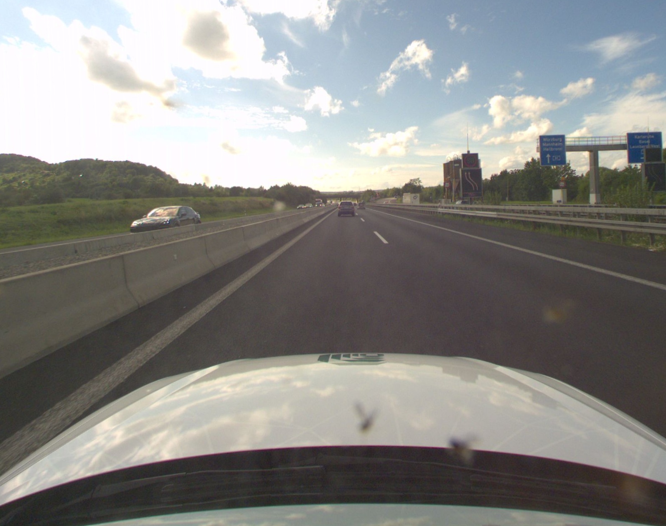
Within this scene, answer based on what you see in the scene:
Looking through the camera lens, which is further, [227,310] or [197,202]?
[197,202]

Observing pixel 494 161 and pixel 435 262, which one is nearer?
pixel 435 262

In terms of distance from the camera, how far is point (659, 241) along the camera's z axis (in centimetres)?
1321

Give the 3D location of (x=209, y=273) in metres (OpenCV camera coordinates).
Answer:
(-2.69, 0.19, 9.11)

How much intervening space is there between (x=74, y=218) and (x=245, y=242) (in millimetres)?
29935

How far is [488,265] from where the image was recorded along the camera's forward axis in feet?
31.1

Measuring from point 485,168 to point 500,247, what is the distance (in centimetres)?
2302

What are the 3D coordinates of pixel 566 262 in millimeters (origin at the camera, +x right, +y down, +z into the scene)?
(5565, -34, 9577)

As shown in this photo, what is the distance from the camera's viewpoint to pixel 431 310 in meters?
5.86

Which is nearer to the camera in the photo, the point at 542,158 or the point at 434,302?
the point at 434,302

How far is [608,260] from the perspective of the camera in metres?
9.75

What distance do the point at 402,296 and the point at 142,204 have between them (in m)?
56.4

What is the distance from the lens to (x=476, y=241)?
48.5ft

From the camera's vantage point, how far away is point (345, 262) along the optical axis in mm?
10458

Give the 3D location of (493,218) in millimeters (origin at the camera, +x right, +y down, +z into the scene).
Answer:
(10844, -2975, 26839)

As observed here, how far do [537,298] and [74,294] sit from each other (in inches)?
250

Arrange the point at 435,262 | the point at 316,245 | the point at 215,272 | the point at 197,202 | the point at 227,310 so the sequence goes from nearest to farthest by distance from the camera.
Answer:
the point at 227,310 → the point at 215,272 → the point at 435,262 → the point at 316,245 → the point at 197,202

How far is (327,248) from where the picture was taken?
1378 centimetres

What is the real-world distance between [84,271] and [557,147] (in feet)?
164

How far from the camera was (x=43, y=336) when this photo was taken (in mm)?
4501

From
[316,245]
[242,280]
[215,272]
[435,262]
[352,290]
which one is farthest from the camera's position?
[316,245]

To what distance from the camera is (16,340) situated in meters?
4.15

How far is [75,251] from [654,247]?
1540 centimetres
